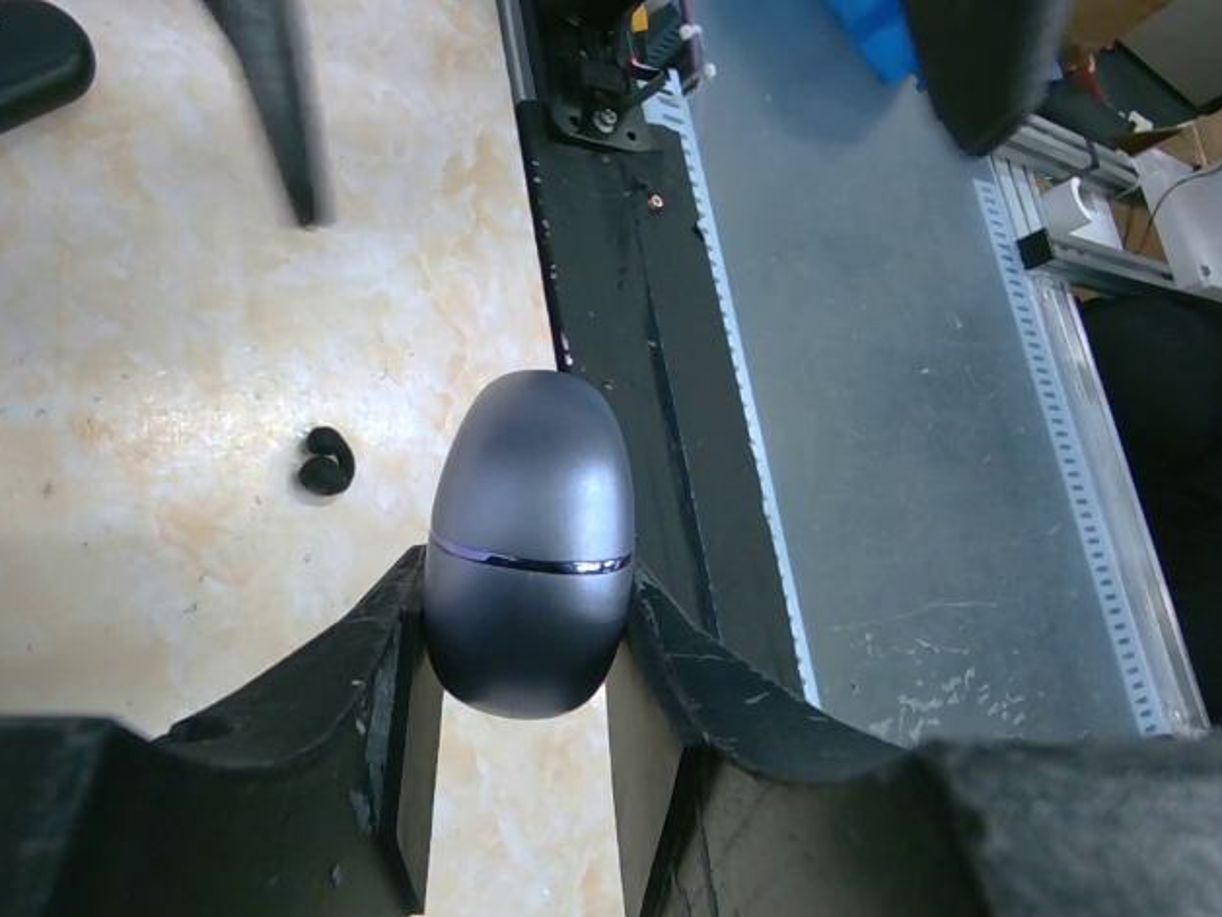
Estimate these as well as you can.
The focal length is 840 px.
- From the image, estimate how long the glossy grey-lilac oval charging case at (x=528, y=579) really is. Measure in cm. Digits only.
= 4.6
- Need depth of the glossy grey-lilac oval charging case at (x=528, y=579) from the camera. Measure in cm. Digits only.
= 10.2
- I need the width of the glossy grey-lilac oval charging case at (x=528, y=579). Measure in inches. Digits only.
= 1.0
